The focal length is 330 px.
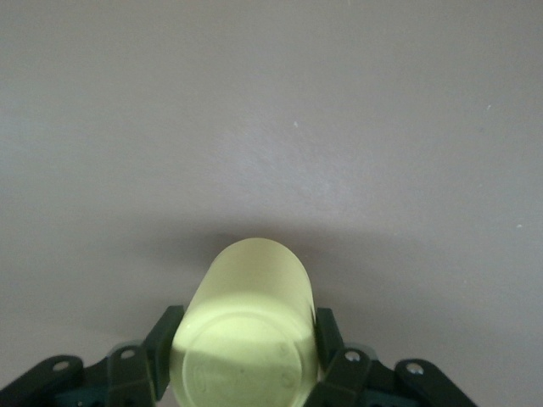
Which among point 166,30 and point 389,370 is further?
point 166,30

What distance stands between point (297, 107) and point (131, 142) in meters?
0.118

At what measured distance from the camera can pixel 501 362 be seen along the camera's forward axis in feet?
0.720

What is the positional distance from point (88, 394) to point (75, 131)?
0.614 ft

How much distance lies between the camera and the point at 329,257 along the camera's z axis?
223 millimetres

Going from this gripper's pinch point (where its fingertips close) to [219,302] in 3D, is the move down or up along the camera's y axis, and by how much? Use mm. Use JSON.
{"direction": "up", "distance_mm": 23}

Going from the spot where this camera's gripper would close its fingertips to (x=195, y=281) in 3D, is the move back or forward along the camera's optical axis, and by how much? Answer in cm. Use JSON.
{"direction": "forward", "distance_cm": 6.1}

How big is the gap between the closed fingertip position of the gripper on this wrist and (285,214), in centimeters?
8.3

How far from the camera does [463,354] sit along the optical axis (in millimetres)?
220

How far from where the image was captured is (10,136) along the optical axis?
22.9 cm

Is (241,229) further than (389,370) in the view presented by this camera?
Yes

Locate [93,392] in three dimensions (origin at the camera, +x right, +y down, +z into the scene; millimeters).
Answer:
(-56, 59, 101)

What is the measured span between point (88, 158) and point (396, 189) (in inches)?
8.42

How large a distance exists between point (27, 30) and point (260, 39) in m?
0.164

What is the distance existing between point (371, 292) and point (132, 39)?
24.1 centimetres

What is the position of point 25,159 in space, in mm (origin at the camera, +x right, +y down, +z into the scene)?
(-175, -32, 229)

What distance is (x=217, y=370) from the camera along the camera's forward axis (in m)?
0.121

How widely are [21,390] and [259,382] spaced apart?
74 mm

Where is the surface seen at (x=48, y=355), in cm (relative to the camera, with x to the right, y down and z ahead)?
(-15.7, 10.5, 22.7)

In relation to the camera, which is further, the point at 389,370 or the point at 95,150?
the point at 95,150

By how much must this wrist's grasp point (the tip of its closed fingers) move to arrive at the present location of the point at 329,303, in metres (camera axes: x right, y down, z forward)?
(0.049, 0.008, 0.059)

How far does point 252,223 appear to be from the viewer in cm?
22.5

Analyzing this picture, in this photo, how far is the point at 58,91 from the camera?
0.229 meters

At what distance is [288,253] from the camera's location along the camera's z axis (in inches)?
8.01

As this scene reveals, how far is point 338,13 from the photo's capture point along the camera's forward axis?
0.737ft
